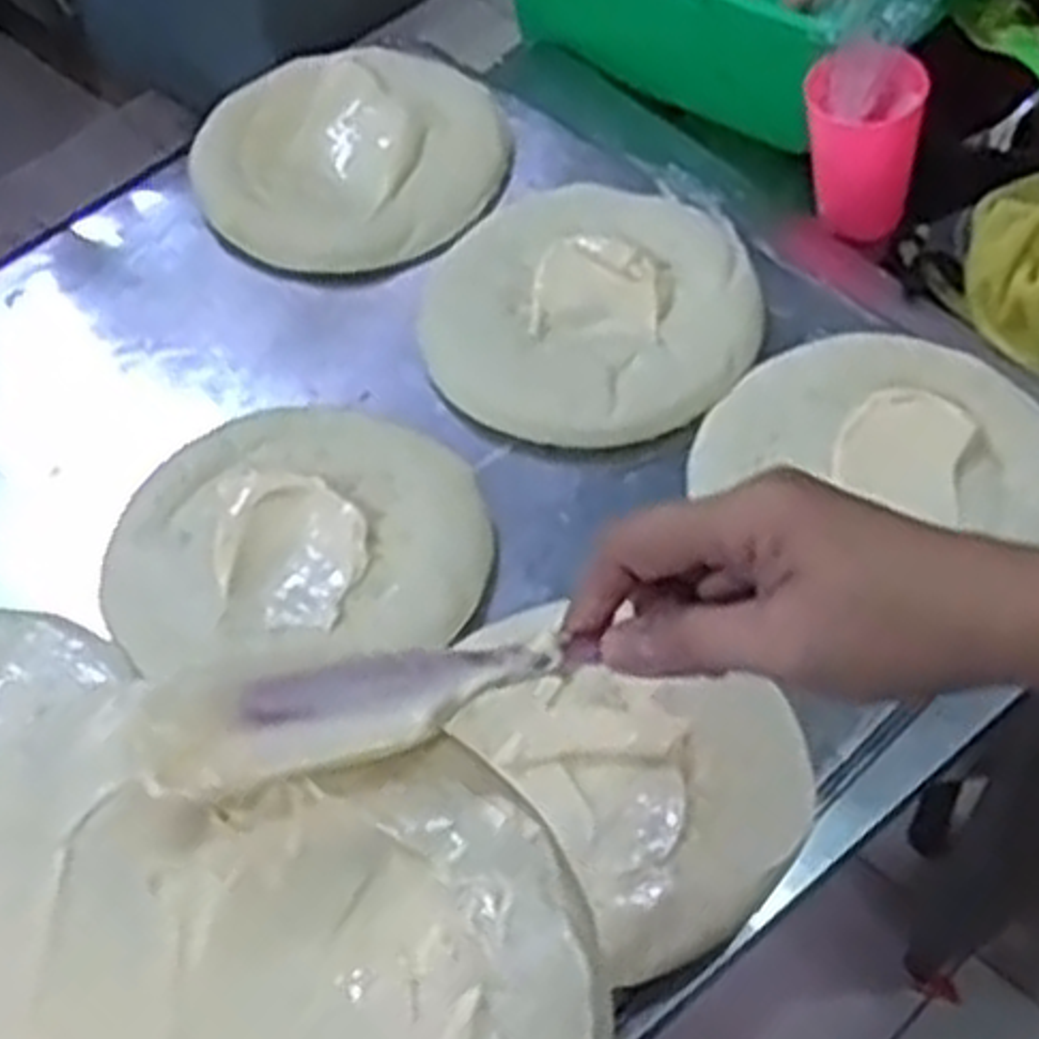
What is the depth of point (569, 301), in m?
0.859
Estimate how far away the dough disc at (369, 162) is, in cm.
97.9
